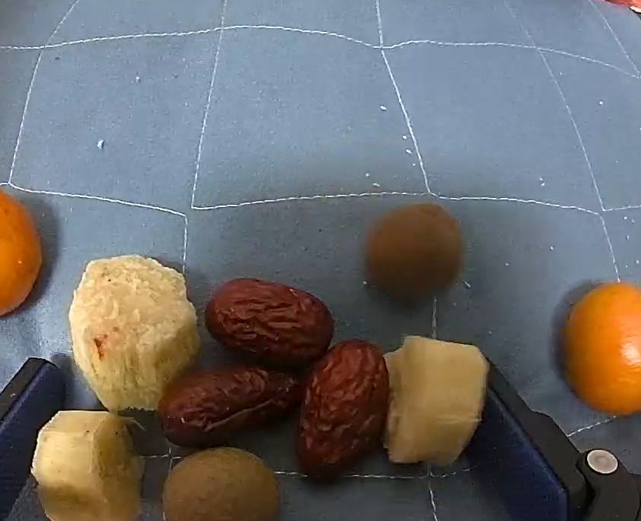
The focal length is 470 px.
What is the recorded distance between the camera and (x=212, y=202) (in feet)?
0.384

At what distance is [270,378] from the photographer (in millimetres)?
91

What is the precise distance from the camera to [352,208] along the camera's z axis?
0.120m

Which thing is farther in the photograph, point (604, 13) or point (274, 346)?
point (604, 13)

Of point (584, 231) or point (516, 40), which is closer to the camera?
point (584, 231)

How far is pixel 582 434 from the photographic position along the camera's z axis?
9.5cm

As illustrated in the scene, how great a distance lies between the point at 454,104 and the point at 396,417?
0.338ft

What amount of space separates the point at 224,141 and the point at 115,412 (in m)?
0.078

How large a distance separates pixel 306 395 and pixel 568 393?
66 mm

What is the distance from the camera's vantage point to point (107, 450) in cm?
7.5

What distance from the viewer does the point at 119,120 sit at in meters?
0.127

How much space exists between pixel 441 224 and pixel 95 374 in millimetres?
80

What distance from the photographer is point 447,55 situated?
156mm

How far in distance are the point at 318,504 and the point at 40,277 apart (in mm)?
85

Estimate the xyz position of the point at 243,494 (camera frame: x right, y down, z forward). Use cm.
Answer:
(-1.3, 4.2, 7.5)

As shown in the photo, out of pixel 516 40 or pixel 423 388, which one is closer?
pixel 423 388

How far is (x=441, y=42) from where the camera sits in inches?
6.26

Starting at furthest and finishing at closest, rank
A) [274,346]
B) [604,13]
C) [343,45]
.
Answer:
[604,13]
[343,45]
[274,346]

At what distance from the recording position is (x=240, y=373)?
89 millimetres

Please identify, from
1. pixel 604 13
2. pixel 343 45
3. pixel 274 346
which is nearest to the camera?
pixel 274 346

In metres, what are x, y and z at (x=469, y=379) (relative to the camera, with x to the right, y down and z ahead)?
(0.029, 0.023, 0.086)

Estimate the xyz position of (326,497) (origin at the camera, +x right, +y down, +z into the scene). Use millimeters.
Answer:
(3, 49, 88)

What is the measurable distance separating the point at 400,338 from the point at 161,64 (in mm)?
115
